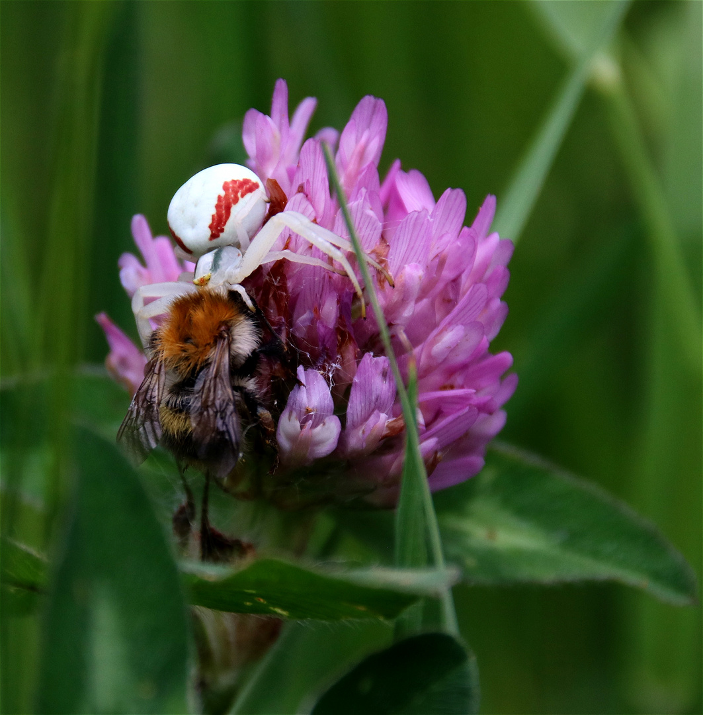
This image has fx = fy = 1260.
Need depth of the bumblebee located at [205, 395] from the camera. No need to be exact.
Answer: The depth is 0.08m.
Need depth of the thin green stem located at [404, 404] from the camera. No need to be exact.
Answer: The depth is 0.07m.
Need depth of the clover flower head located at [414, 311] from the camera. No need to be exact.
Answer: The depth is 0.08m.
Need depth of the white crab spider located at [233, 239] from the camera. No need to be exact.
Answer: The depth is 0.08m.
